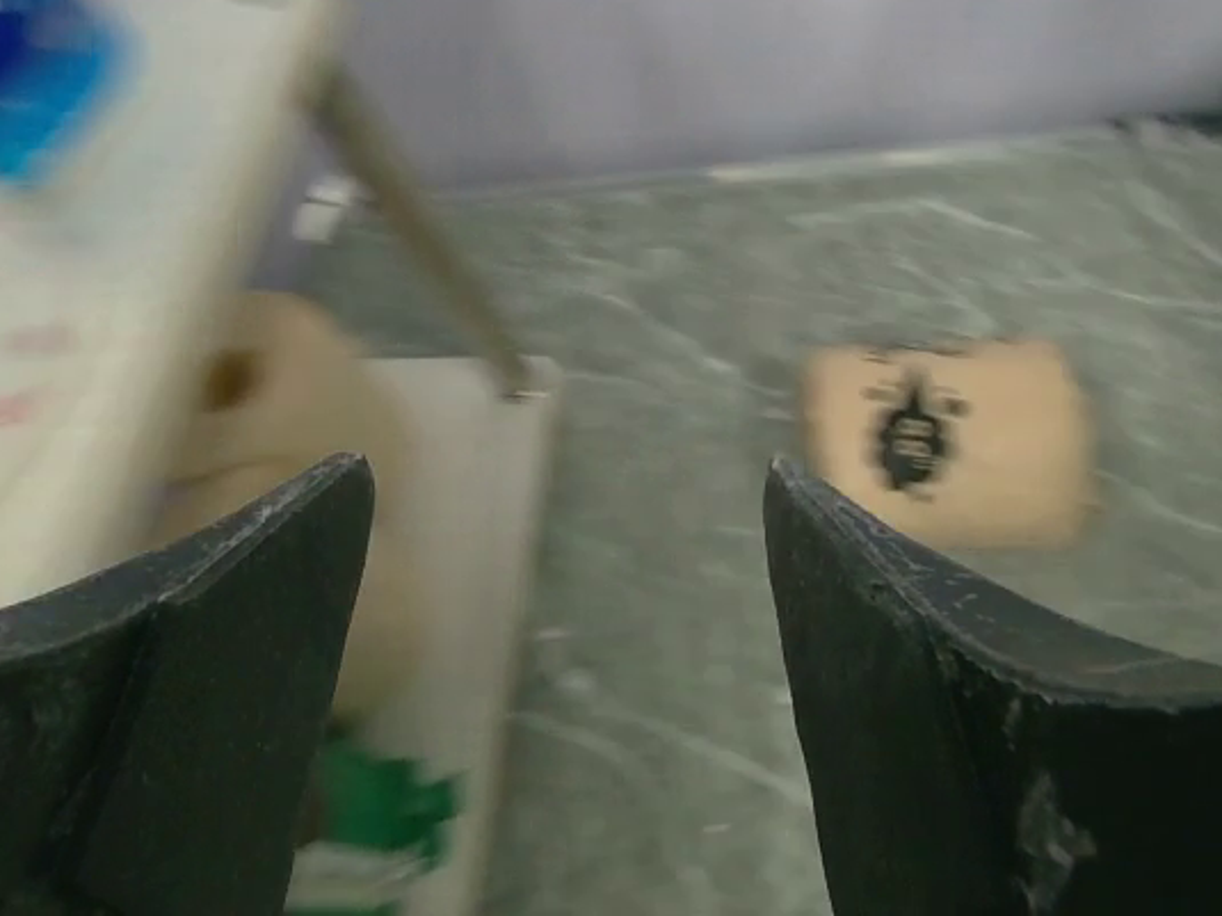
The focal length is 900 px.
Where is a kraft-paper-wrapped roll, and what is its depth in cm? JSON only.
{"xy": [960, 442], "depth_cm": 43.2}
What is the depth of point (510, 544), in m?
0.502
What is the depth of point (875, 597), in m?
0.088
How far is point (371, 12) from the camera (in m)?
0.650
